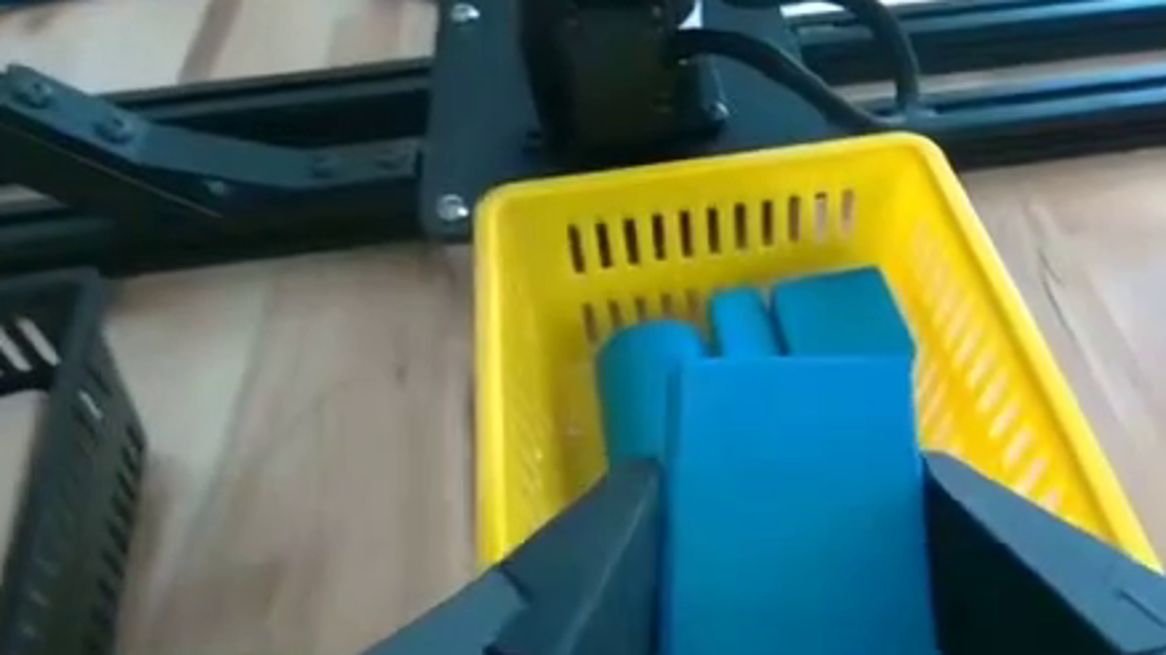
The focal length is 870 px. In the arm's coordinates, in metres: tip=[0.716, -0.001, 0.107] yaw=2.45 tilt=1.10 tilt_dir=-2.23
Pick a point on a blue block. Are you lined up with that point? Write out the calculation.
Blue block: pixel (791, 501)
Going straight down, the gripper lands at: (796, 488)
Gap right in the image ≈ -0.001 m
Gap up in the image ≈ -0.008 m
Image right, in the arm's axes = (cos(yaw), sin(yaw)) = (cos(2.45), sin(2.45)) = (-0.770, 0.638)
Image up, in the arm's axes = (-sin(yaw), cos(yaw)) = (-0.638, -0.770)
Move = gap right × image right + gap up × image up = -0.001 × (-0.770, 0.638) + (-0.008) × (-0.638, -0.770) = (0.006, 0.006) m
New position = tip + move = (0.716, -0.001) + (0.006, 0.006) = (0.722, 0.005) m
Distance to move = √(0.006² + 0.006²) = 0.008 m
Lined up (within 0.02 m)? 0.008 < 0.02, so yes
